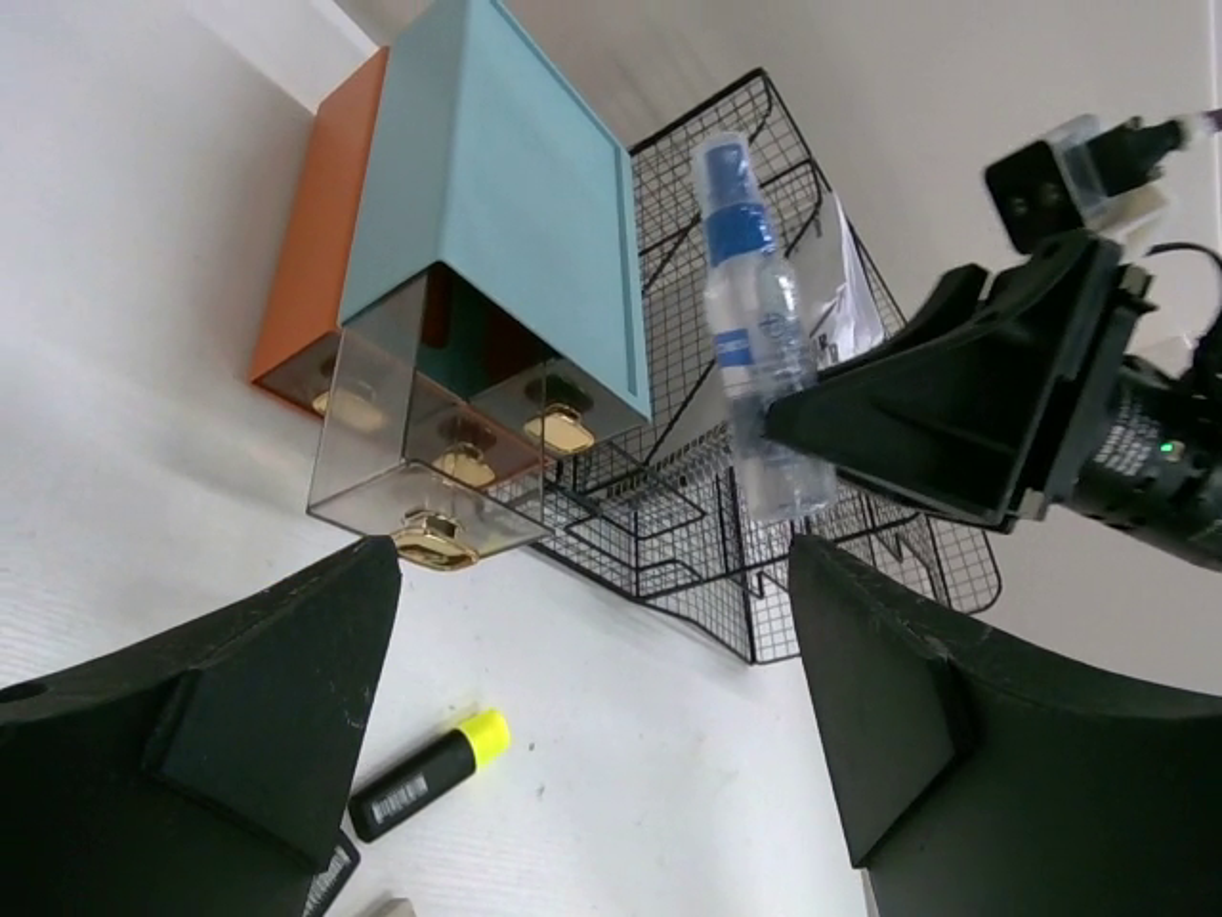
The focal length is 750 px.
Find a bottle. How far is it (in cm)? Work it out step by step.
Position in the image: (753, 304)
Edge pixels: (723, 135), (795, 518)
Span in the image = sqrt((795 - 723)**2 + (518 - 135)**2) = 390 px
Physical span ~ 13.1 cm
Depth = focal length * physical span / span in the image = 750 * 13.1 / 390 = 25.2 cm
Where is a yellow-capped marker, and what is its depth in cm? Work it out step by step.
Position in the image: (417, 782)
Edge pixels: (415, 753), (442, 794)
Span in the image = sqrt((442 - 415)**2 + (794 - 753)**2) = 49 px
Physical span ~ 2.6 cm
Depth = focal length * physical span / span in the image = 750 * 2.6 / 49 = 39.8 cm
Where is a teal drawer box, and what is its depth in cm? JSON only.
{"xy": [499, 182], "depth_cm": 37.3}
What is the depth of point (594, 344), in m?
0.40
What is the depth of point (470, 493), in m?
0.29
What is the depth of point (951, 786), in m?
0.08
